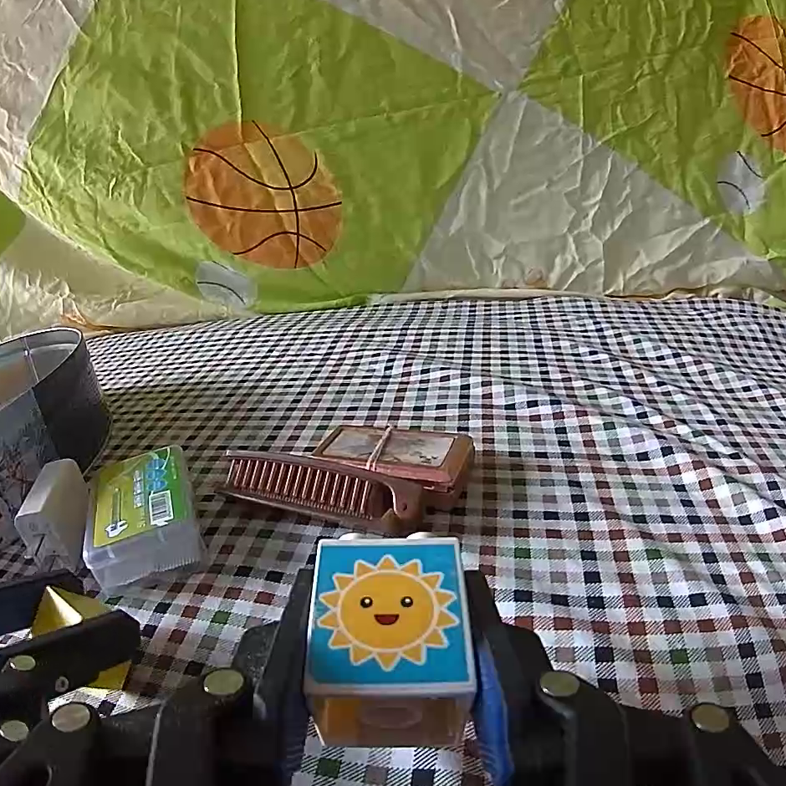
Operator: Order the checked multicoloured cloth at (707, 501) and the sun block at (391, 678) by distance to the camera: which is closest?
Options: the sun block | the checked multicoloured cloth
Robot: the sun block
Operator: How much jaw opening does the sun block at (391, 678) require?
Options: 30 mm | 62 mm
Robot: 30 mm
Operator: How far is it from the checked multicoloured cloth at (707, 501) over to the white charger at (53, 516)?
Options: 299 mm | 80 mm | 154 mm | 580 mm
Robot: 299 mm
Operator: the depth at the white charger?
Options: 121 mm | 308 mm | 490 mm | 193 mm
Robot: 193 mm
